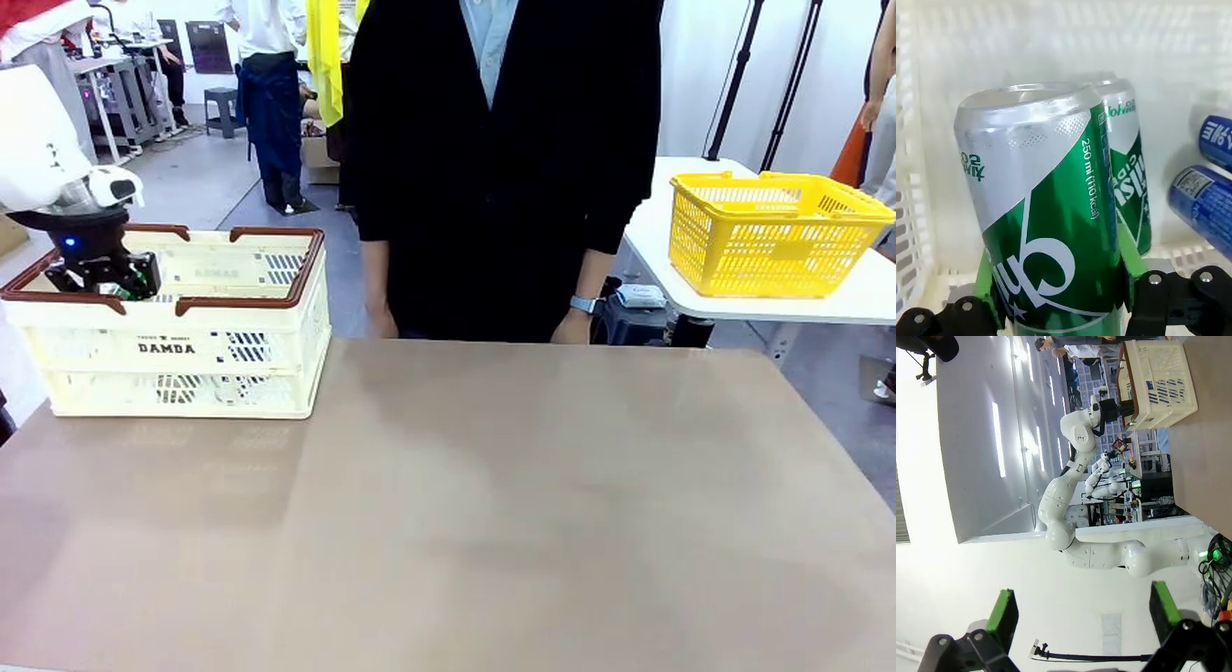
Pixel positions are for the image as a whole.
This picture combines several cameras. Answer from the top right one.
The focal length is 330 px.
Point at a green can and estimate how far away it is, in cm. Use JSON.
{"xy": [1050, 226], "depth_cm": 9.9}
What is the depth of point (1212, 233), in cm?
21.7
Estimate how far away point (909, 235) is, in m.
0.215
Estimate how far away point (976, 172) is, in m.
0.102
